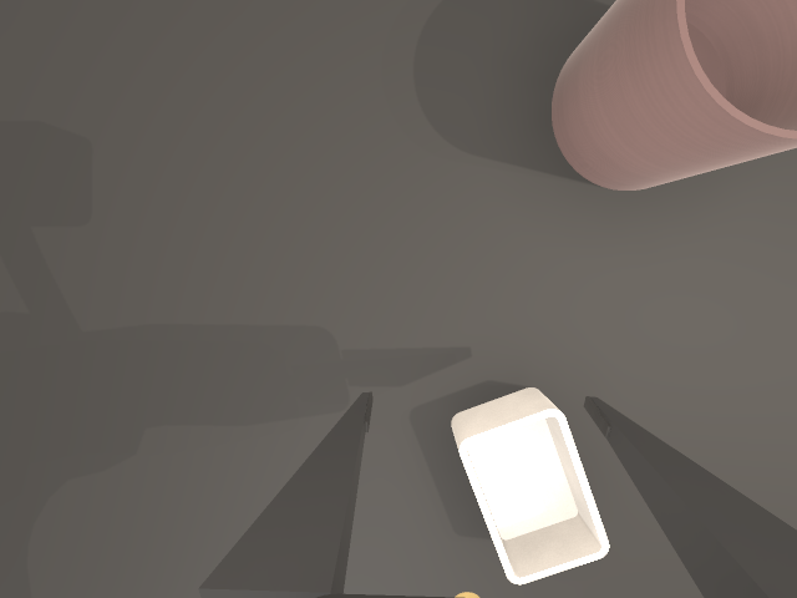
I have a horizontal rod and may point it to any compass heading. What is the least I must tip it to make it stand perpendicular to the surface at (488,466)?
90 deg
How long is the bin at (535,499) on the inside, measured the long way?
7.0 cm
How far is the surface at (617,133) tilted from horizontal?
90 deg
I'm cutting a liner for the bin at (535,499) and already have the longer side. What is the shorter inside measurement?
4.3 cm
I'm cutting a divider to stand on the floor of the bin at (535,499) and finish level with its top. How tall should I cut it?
2.3 cm
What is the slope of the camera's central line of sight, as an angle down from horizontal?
83 deg
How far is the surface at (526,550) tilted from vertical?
0 deg
